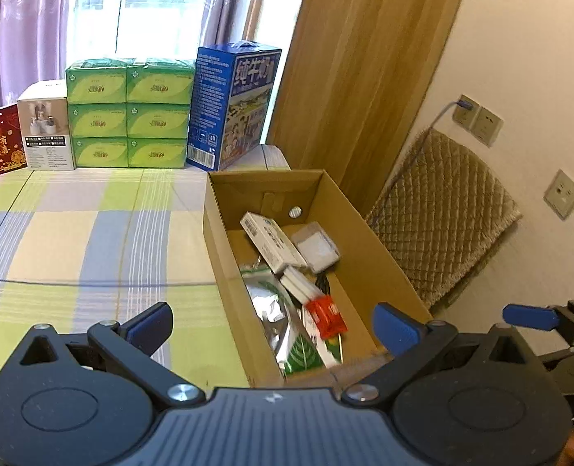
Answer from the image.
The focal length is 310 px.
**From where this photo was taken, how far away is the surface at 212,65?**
51.7 cm

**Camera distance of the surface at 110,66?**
44.1 cm

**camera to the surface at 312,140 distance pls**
87.7 cm

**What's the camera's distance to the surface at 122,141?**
56.3 cm

